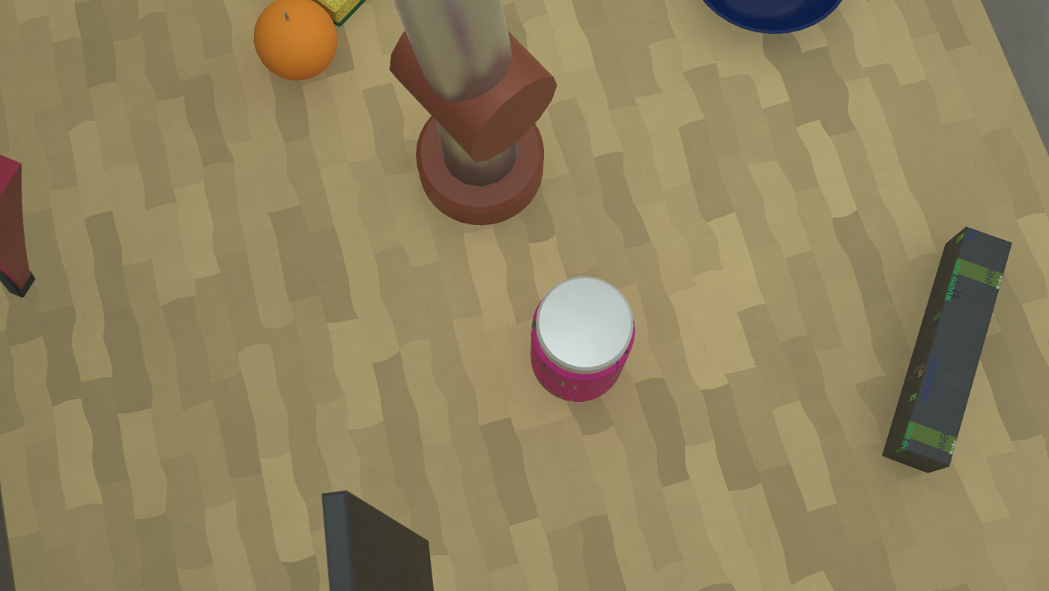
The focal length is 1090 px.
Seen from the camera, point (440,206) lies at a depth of 84.7 cm.
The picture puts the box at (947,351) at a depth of 79.1 cm.
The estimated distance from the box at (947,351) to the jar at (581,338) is 27.9 cm.
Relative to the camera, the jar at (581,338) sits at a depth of 72.4 cm.
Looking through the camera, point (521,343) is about 83.7 cm away.
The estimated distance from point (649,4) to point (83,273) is 50.9 cm.
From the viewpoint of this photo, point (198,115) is 88.7 cm away.
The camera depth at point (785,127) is 88.6 cm.
